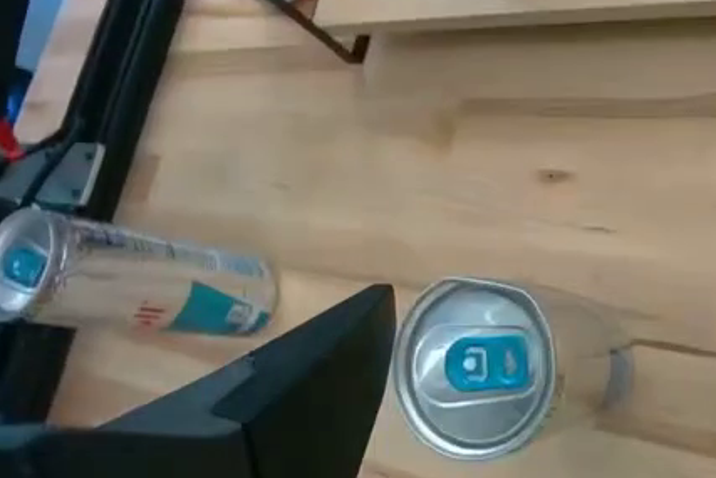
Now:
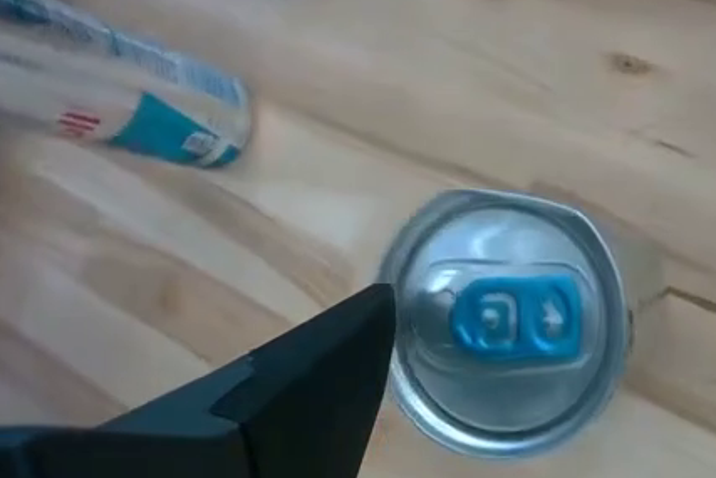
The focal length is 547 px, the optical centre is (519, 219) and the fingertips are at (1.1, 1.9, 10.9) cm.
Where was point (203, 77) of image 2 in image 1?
[235, 262]
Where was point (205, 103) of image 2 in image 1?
[239, 281]
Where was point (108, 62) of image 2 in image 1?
[166, 265]
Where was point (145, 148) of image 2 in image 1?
[196, 327]
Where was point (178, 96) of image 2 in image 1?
[219, 280]
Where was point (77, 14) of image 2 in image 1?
[143, 235]
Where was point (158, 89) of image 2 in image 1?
[204, 277]
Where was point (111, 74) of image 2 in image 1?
[169, 273]
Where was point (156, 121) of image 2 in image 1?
[204, 302]
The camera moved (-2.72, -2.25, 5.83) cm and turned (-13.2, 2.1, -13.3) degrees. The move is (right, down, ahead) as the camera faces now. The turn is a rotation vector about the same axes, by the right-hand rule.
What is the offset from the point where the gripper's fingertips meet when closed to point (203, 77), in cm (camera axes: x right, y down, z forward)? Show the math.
Match in image 1: (235, 262)
Lens distortion: small
Corrected for the turn = (235, 262) rotated by (13.2, -2.1, 13.3) degrees = (215, 64)
Disparity in y = 64 - 77 = -13 px
Pixels from centre = 64 - 219 = -155 px
Depth = (focal length * move down - pixels from centre * move ahead) / disparity = (547 * (-2.25) - (-155) * 5.83) / (-13) = (-1230.75 - (-903.65)) / (-13) = -327.1 / (-13) = 25.2 cm
Right of the camera = (x - centre x) * depth / focal length = (203 - 519) * 25.2 / 547 = -14.6 cm
Down from the camera = (y - centre y) * depth / focal length = (77 - 219) * 25.2 / 547 = -6.5 cm
Offset = (right, down, depth) - fingertips = (-14.6, -6.5, 25.2) - (1.1, 1.9, 10.9) = (-15.7, -8.4, 14.3) cm
Between the fingers? no
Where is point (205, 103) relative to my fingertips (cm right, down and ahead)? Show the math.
Match in image 1: (239, 281)
Lens distortion: small, but the shift is too small to rely on once the turn is undone
Depth ~ 25.6 cm
Right of the camera = (x - centre x) * depth / focal length = (205 - 519) * 25.6 / 547 = -14.7 cm
Down from the camera = (y - centre y) * depth / focal length = (103 - 219) * 25.6 / 547 = -5.4 cm
Offset = (right, down, depth) - fingertips = (-14.7, -5.4, 25.6) - (1.1, 1.9, 10.9) = (-15.8, -7.3, 14.7) cm
Between the fingers? no
